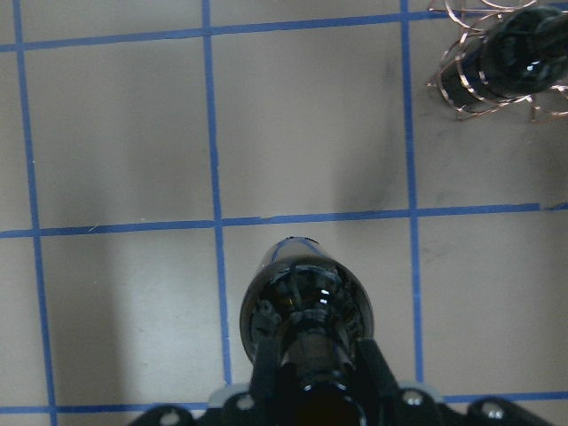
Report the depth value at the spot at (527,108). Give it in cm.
49.4 centimeters

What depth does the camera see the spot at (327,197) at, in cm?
51.2 centimeters

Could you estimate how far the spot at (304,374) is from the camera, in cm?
13.4 centimeters

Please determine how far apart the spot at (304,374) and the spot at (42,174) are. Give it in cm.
52.0 centimeters

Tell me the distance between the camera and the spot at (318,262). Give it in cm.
24.2 centimeters

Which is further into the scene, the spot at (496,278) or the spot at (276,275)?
the spot at (496,278)

